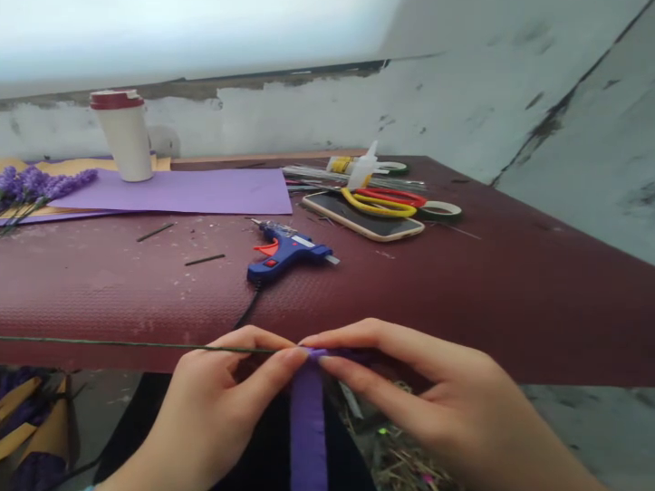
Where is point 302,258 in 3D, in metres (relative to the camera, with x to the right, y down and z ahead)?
(-0.027, 0.018, 0.339)

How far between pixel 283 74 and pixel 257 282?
0.646m

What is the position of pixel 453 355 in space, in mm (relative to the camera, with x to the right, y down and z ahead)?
(54, 71, 176)

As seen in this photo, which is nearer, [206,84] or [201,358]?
[201,358]

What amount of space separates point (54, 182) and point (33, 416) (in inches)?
35.79

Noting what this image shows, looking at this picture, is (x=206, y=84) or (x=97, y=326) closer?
(x=97, y=326)

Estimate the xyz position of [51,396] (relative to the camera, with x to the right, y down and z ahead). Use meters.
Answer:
(-0.860, 0.685, 0.667)

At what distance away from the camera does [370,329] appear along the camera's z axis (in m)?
0.184

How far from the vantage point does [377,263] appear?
1.256 ft

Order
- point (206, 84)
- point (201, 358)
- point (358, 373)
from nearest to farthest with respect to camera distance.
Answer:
1. point (201, 358)
2. point (358, 373)
3. point (206, 84)

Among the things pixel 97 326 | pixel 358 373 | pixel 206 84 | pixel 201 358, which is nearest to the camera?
pixel 201 358

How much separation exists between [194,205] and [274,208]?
12.8 cm

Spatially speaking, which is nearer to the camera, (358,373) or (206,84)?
(358,373)

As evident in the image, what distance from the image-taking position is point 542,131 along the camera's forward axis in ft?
3.350

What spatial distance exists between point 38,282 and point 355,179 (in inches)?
20.36

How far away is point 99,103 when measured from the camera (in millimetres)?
373

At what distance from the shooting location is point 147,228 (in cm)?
35.8

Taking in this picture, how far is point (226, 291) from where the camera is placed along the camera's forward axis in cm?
28.3

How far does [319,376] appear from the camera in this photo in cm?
18.2

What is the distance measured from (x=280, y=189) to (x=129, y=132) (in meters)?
0.296

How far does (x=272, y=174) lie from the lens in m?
0.577

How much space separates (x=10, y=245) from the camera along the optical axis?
262 mm

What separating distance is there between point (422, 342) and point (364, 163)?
430 mm
